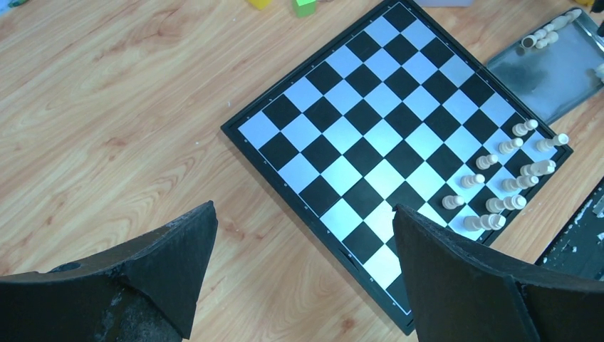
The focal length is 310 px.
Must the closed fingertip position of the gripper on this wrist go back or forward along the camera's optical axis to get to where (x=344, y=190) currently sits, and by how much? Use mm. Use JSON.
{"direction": "forward", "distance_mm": 210}

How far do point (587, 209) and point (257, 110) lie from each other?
0.445 m

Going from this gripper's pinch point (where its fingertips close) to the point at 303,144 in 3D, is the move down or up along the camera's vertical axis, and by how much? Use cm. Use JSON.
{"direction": "up", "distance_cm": 5.3}

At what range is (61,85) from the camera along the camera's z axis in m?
0.387

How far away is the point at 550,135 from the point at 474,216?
6.37 inches

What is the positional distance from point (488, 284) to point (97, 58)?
0.487 m

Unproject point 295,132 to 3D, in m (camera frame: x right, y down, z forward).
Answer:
(-0.014, -0.049, 0.371)

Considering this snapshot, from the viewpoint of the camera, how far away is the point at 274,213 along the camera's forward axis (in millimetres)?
370

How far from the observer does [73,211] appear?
0.355 meters

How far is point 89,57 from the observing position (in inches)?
15.66

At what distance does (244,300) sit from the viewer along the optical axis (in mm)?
347

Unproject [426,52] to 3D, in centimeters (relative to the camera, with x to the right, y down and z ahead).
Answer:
(15.8, -16.2, 40.8)

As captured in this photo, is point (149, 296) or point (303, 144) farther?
point (303, 144)

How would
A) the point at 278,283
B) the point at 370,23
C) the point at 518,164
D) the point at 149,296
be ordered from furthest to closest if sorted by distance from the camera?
1. the point at 370,23
2. the point at 518,164
3. the point at 278,283
4. the point at 149,296

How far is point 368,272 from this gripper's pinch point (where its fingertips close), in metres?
0.225

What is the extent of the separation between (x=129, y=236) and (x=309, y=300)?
220 mm

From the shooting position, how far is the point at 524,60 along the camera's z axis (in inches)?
17.27

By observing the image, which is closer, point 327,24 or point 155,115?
point 155,115

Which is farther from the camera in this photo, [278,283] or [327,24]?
[327,24]

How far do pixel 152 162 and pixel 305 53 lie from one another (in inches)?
9.59

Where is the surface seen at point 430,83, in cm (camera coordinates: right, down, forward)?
(15.9, -11.7, 39.8)

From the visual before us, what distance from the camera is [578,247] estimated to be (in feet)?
1.264

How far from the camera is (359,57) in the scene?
15.73 inches

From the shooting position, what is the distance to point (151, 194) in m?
0.365

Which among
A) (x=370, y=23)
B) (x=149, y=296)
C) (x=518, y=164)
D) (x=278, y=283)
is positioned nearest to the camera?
(x=149, y=296)

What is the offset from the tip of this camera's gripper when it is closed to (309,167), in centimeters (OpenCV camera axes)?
(0.4, -2.5, 21.4)

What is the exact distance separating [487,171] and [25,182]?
1.819 ft
